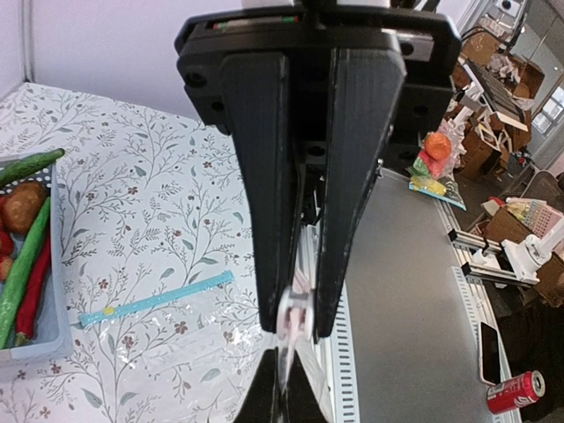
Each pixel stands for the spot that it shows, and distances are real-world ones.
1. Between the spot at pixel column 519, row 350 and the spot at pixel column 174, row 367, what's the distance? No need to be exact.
822 mm
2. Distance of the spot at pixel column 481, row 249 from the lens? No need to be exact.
720 mm
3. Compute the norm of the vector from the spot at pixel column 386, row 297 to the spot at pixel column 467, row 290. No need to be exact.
282 mm
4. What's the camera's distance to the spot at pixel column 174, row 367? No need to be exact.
321 mm
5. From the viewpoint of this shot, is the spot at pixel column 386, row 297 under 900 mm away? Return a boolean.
true
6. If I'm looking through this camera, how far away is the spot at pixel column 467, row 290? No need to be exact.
617 mm
